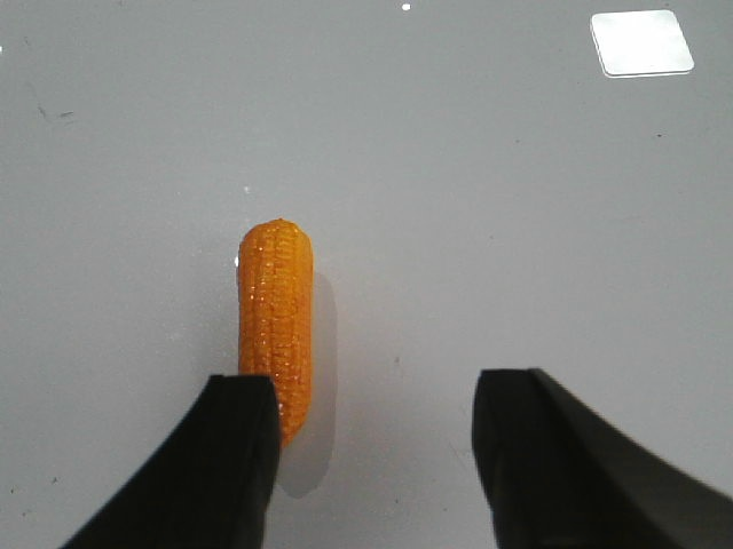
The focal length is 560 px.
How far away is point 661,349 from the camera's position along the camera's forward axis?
32.9cm

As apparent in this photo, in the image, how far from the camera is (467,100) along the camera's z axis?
431mm

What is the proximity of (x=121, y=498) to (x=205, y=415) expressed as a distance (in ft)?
0.067

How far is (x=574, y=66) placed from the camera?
441 millimetres

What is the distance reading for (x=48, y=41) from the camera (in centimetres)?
49.2

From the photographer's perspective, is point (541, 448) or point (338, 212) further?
point (338, 212)

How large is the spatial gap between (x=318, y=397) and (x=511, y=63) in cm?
30.0

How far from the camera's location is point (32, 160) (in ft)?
1.400

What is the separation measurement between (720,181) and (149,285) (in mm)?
386

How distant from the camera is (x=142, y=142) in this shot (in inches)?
16.91

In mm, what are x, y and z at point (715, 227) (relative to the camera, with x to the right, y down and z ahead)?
(226, -22, 366)

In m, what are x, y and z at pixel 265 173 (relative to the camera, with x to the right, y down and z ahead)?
(-0.071, -0.064, 0.409)

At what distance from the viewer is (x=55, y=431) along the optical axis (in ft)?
1.069

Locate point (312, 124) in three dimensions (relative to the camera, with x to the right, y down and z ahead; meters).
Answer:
(-0.038, -0.104, 0.429)

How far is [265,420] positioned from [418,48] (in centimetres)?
42.0

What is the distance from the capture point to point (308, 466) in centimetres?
30.9

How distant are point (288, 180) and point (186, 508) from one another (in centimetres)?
34.2

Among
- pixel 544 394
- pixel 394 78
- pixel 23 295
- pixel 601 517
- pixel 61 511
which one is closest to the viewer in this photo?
pixel 601 517

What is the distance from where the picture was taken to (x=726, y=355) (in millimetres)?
325

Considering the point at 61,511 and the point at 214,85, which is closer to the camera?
the point at 61,511

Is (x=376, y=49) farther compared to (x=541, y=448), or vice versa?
(x=376, y=49)

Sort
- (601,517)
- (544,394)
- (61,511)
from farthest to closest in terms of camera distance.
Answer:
(61,511) → (544,394) → (601,517)

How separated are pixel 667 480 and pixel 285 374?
235mm
